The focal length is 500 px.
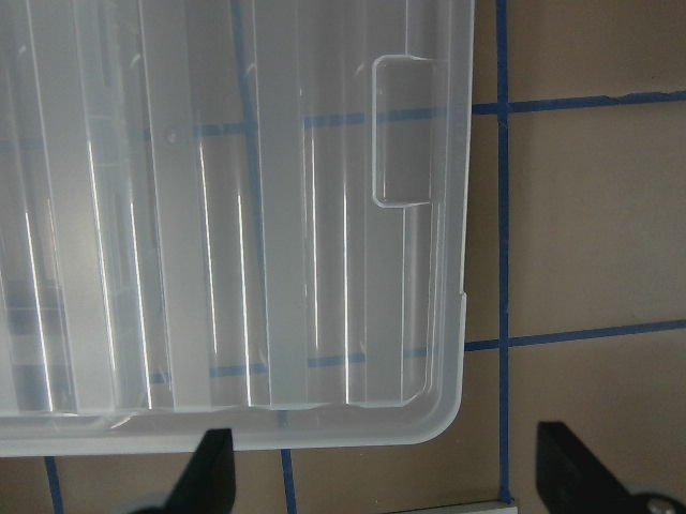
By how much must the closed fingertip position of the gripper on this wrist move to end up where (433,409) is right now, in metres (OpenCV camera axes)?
(0.046, 0.041, 0.163)

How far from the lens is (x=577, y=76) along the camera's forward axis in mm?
474

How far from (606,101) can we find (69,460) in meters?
0.650

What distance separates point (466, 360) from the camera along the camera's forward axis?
0.527 m

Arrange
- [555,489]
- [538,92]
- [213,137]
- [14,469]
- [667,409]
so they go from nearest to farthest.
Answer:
[555,489] → [213,137] → [538,92] → [14,469] → [667,409]

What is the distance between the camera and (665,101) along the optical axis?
0.486 meters

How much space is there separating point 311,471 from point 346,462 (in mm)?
40

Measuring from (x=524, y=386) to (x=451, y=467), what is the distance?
0.121 metres

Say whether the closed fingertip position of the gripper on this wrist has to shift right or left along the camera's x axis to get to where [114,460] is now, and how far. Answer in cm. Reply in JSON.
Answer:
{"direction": "left", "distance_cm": 25.2}

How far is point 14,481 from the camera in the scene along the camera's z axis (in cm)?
51.3

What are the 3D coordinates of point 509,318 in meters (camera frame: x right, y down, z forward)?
(0.171, 0.064, 0.520)

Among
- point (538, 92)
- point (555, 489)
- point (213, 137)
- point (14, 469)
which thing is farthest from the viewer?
point (14, 469)

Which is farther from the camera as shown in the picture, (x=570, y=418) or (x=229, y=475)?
(x=570, y=418)

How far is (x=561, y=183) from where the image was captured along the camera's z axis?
494 mm

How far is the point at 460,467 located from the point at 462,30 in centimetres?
45.5

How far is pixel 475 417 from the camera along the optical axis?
1.777ft

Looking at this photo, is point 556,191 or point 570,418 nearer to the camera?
point 556,191

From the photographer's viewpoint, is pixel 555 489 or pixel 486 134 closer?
pixel 555 489

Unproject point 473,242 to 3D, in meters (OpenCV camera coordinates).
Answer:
(0.129, -0.015, 0.502)

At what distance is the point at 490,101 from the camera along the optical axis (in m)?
0.473

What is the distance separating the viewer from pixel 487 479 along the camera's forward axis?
1.834 ft

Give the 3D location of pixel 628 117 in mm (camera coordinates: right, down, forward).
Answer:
(277, -137, 486)

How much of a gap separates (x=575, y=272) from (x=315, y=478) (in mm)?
352

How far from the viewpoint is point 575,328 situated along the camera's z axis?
0.528 m

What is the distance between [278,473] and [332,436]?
246mm

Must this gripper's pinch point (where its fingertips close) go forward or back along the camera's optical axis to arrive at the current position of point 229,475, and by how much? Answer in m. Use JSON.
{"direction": "back", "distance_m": 0.020}

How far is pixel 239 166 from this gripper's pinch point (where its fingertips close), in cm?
30.4
